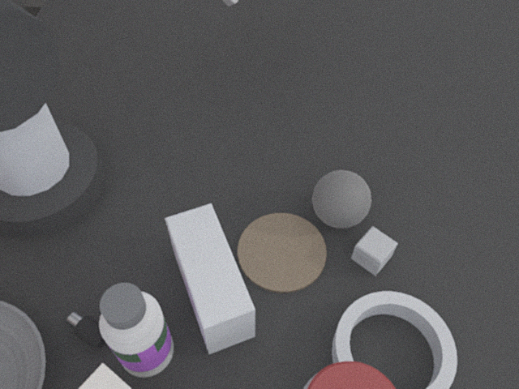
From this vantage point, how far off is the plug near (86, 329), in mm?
Close to 429 mm.
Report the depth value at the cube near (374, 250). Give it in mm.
The depth is 465 mm.
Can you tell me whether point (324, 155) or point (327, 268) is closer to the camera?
The closer one is point (327, 268).
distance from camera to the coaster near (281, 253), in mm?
Around 490 mm.
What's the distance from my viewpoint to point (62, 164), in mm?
Depth: 495 mm.
